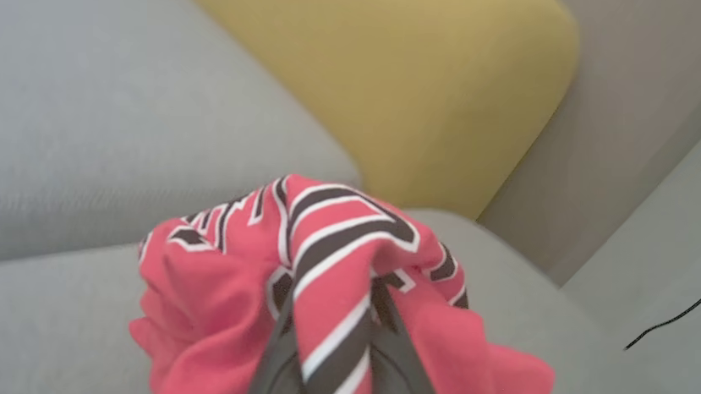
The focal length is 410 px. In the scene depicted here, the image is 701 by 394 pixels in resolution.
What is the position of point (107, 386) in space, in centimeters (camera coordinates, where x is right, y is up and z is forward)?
(-13.8, -10.7, 21.8)

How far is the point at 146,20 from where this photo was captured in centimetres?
80.2

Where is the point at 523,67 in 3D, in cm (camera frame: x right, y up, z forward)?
(26.2, 19.7, 65.9)

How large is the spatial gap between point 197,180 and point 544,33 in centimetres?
55.3

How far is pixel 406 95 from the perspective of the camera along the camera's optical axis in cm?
68.2

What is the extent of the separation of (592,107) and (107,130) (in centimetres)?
77.8

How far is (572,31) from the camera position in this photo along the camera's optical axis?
70.8 centimetres

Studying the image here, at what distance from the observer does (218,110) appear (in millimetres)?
603

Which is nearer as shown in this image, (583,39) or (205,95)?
(205,95)

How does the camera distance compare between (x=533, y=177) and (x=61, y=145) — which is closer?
(x=61, y=145)

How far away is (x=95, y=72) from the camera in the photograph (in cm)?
55.9

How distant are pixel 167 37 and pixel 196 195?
424 millimetres

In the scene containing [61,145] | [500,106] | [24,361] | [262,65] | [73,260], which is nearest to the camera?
[24,361]

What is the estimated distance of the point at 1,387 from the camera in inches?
7.82

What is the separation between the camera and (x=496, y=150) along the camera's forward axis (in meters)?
0.773

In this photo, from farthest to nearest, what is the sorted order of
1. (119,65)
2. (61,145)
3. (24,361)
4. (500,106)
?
1. (500,106)
2. (119,65)
3. (61,145)
4. (24,361)

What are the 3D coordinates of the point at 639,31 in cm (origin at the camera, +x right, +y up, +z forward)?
(47.5, 27.1, 70.9)

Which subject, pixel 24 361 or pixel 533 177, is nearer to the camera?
pixel 24 361

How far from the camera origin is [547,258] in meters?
0.845

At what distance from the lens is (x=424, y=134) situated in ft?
2.227

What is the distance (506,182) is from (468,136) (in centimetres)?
24.5

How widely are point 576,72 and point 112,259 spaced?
2.650ft

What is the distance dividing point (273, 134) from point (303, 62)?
0.294 meters
